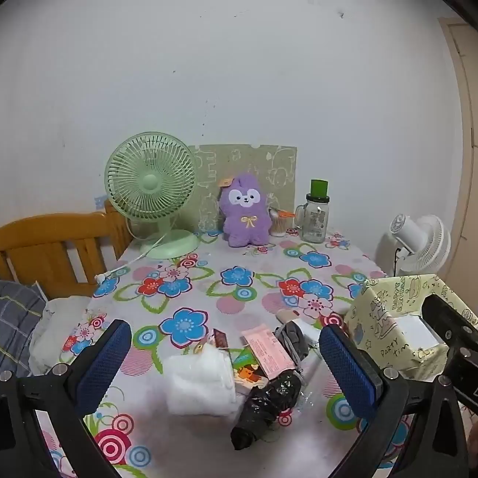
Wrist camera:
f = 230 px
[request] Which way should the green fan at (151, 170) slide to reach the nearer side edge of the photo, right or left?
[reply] Left.
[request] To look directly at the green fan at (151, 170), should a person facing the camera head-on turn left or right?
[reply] Right.
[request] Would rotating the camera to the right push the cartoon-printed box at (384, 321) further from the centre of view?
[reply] No.
